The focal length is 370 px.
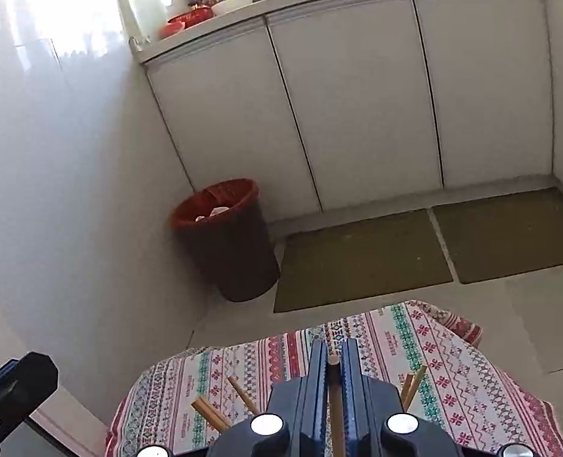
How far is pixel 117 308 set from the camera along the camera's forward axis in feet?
2.47

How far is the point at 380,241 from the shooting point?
1103 mm

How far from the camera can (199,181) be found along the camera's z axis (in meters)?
1.20

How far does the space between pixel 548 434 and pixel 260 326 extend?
2.550 feet

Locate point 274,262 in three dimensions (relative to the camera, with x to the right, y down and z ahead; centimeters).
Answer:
(-2.0, 10.3, 110.9)

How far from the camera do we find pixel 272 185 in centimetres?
117.2

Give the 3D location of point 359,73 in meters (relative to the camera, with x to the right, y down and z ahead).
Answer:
(0.202, -0.433, 0.940)

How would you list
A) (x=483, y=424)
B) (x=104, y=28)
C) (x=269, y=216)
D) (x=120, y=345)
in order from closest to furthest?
(x=483, y=424) → (x=120, y=345) → (x=104, y=28) → (x=269, y=216)

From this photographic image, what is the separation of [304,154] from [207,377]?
75.4cm

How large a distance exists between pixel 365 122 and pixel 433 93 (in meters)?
0.21

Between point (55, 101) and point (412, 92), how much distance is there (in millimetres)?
905

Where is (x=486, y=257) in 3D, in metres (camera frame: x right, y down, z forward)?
(0.553, 0.071, 0.888)

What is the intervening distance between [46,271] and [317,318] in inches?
25.68

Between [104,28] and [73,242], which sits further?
[104,28]

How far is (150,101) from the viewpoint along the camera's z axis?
1033mm

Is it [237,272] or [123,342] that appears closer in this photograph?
[123,342]

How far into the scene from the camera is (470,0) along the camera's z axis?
76.3cm

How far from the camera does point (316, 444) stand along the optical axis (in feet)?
0.23

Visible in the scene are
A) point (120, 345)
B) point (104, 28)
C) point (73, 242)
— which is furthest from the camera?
point (104, 28)

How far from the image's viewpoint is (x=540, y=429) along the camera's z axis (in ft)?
0.92

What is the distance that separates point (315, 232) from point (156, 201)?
1.787ft

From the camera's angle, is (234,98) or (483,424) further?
(234,98)

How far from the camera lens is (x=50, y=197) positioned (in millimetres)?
621
